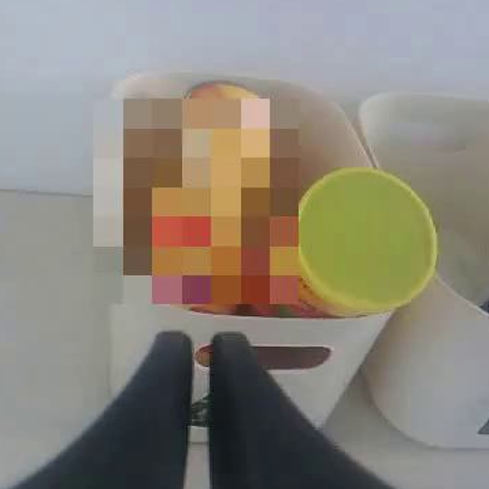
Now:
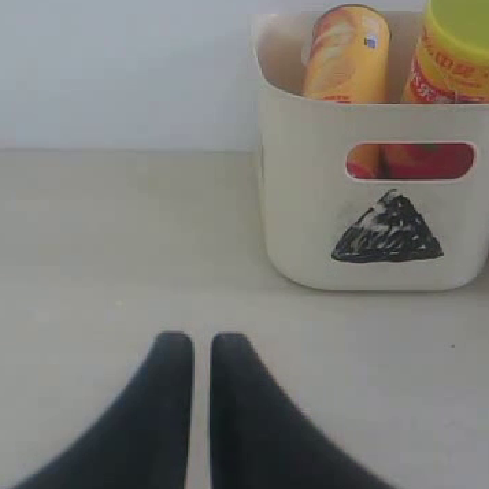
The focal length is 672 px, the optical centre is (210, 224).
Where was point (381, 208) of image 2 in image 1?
hidden
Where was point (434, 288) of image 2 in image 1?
hidden
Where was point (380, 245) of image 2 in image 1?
hidden
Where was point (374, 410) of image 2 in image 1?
out of view
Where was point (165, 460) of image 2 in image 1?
on the gripper
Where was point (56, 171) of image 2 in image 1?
out of view
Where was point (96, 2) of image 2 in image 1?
out of view
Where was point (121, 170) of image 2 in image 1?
out of view
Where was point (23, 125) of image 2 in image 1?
out of view
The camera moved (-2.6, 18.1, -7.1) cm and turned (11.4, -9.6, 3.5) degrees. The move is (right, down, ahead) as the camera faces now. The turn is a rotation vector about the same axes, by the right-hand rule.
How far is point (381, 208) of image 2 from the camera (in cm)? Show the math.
Match in image 1: hidden, so can't triangulate
Depth ≈ 43.6 cm
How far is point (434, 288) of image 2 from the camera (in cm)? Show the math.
Match in image 1: hidden, so can't triangulate
Depth ≈ 47.7 cm
